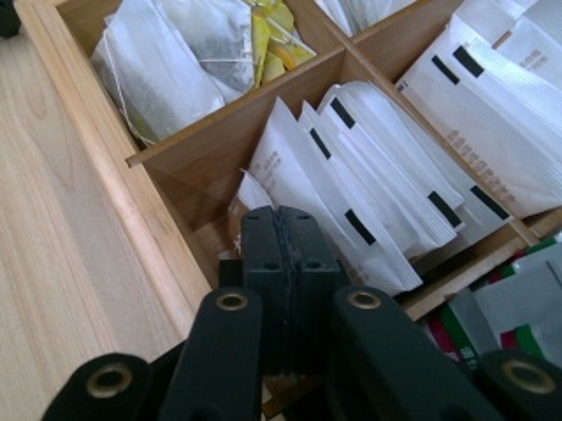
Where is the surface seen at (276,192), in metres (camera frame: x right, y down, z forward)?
(-0.002, -0.005, 0.109)

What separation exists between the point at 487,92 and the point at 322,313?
2.95 inches

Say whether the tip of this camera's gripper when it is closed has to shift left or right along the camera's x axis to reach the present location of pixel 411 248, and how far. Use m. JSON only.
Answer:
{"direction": "right", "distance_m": 0.035}

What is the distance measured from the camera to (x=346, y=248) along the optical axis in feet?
0.318

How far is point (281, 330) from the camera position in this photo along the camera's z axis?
0.077m

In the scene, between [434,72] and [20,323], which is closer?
[434,72]

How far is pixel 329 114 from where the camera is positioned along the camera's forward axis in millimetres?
111

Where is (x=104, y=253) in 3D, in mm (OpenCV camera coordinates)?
(-80, 19, 165)

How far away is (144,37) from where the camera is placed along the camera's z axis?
116mm

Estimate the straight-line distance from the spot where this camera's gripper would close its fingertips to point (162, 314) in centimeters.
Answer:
7.3

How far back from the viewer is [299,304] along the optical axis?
7.7 cm

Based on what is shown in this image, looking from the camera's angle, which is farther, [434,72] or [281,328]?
[434,72]

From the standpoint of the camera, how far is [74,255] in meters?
0.164

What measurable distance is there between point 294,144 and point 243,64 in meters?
0.034

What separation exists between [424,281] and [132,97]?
10.3 centimetres

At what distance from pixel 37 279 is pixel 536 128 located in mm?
189

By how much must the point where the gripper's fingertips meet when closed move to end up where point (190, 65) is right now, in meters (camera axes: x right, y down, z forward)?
(-0.025, -0.053, 0.003)

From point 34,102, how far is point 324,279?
196 mm

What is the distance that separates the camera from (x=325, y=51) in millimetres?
110

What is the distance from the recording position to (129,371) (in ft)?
0.175

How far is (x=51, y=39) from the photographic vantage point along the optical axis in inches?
4.44

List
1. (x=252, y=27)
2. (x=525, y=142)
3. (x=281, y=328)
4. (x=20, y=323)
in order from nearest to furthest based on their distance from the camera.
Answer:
(x=281, y=328) → (x=525, y=142) → (x=252, y=27) → (x=20, y=323)

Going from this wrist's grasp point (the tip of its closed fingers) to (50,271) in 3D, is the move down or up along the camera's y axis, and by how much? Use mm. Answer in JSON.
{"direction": "down", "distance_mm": 19}

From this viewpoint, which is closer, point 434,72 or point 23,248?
point 434,72

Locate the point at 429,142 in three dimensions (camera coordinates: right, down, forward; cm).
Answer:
(3.7, -1.7, 10.0)

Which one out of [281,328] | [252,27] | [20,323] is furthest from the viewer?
[20,323]

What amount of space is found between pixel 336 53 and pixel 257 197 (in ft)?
0.159
